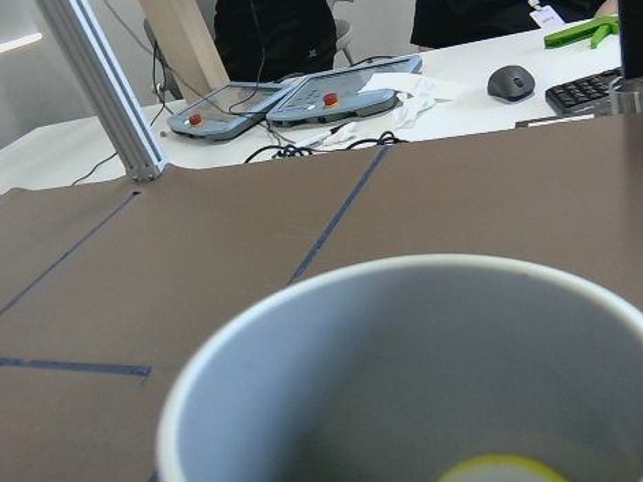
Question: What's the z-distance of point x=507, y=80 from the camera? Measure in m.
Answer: 1.059 m

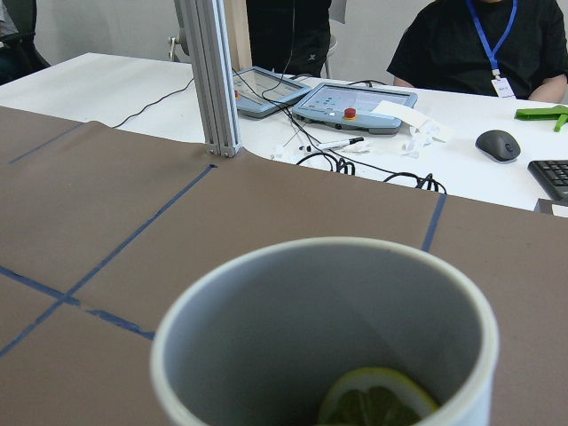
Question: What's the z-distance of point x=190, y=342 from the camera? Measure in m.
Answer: 0.130 m

